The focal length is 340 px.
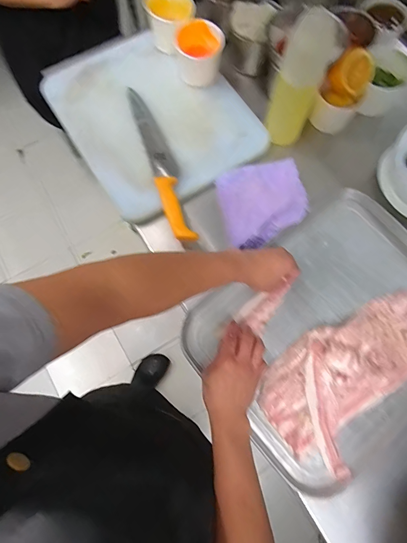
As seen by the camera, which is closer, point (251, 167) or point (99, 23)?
point (251, 167)

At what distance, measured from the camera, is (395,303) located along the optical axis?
1.915ft

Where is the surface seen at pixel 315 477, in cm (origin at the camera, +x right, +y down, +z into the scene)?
(17.1, 31.5, 51.4)

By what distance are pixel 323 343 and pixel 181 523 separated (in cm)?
34.7

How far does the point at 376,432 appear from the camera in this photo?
1.756ft

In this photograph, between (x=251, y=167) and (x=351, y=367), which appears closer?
(x=351, y=367)

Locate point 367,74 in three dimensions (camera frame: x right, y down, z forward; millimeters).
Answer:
(297, -357, 610)

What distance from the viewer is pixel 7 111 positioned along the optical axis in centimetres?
161.7

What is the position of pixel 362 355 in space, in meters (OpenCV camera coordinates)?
(0.251, 0.132, 0.530)

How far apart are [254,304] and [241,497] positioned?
292mm

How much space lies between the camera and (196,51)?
0.692 metres

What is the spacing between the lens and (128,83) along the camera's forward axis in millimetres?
696

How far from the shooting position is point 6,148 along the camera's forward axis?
1657 mm

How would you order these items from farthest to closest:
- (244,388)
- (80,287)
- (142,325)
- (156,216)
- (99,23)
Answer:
1. (142,325)
2. (99,23)
3. (156,216)
4. (244,388)
5. (80,287)

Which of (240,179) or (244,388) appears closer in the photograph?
(244,388)

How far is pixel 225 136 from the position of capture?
0.673 meters

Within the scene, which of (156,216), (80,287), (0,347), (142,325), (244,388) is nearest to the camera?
(0,347)

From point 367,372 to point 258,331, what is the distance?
17.7cm

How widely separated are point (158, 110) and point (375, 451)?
0.719 m

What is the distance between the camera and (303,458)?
527 mm

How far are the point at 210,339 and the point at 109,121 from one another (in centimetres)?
47.9

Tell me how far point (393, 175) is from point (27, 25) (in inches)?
48.86

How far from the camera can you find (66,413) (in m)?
0.313
